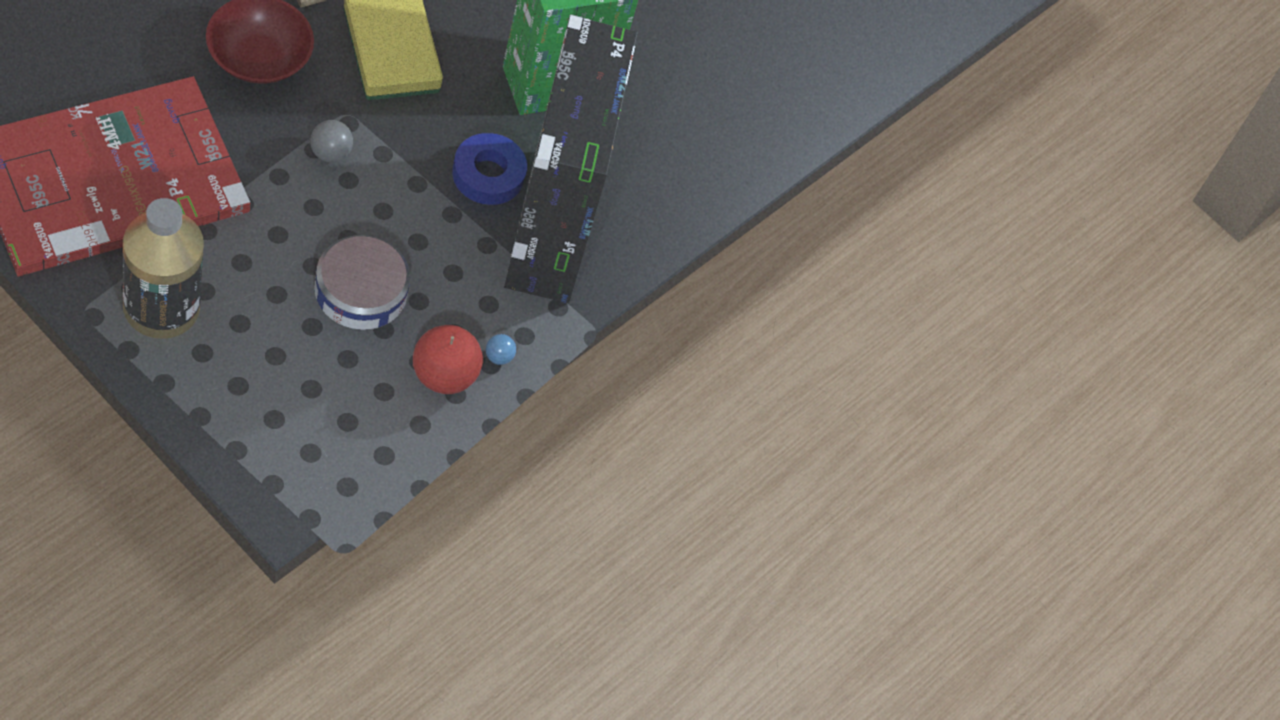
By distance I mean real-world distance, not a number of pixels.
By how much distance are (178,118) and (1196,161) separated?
1685 millimetres

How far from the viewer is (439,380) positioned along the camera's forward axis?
2.251 m

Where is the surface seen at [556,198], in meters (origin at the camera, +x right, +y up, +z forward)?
(-0.073, 0.142, 2.222)

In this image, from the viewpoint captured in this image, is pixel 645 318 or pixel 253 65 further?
pixel 645 318

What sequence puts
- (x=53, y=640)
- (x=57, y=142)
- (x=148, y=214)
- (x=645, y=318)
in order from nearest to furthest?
(x=148, y=214)
(x=57, y=142)
(x=53, y=640)
(x=645, y=318)

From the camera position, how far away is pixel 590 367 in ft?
10.495

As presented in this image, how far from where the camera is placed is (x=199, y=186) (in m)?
2.336

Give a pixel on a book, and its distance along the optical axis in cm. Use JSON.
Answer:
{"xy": [110, 173], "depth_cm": 232.6}

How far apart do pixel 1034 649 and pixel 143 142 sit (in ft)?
4.375

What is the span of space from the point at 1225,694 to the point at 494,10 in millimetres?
1302

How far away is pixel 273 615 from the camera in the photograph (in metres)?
2.954

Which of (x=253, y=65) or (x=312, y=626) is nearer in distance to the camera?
(x=253, y=65)

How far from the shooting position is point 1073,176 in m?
3.490

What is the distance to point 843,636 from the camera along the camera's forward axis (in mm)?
3071

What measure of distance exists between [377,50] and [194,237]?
13.48 inches

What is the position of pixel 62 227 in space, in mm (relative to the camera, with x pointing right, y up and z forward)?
(-522, 120, 2289)

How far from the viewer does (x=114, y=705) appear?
286.4 cm

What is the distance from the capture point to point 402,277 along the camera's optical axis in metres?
2.303
